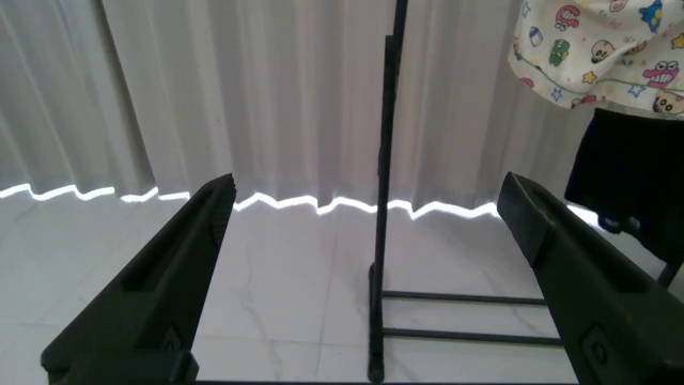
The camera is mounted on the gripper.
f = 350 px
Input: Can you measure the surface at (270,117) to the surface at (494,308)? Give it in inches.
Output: roughly 39.2 inches
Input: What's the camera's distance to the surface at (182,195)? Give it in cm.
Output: roughly 147.8 centimetres
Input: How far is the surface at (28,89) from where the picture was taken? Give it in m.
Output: roughly 1.299 metres
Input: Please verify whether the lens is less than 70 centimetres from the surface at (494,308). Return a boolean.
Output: false
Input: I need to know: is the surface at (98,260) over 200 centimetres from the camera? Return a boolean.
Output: false
